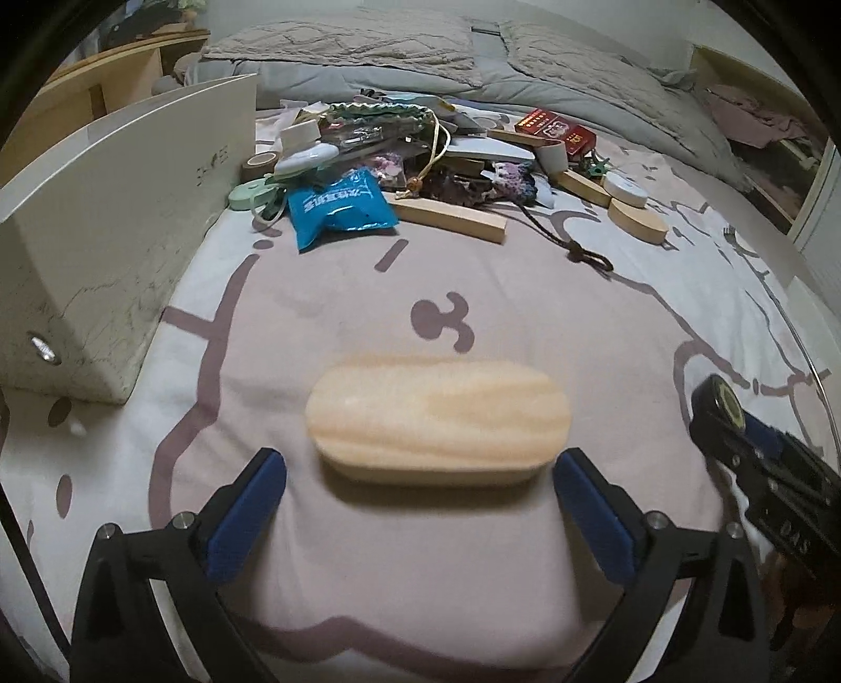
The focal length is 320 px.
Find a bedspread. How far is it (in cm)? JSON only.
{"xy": [363, 582], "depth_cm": 8.3}
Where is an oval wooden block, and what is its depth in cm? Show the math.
Pixel: (387, 421)
Edge pixels: (436, 485), (440, 359)
Apparent size = √((440 - 436)² + (485 - 359)²) = 126 px
Physical size ≈ 4.1 cm
Distance = focal length × physical size / apparent size = 320 × 4.1 / 126 = 10.4 cm
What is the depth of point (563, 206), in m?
0.246
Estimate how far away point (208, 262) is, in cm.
17.2
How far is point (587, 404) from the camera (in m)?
0.126
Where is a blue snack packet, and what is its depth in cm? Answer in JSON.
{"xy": [355, 202], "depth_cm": 18.5}
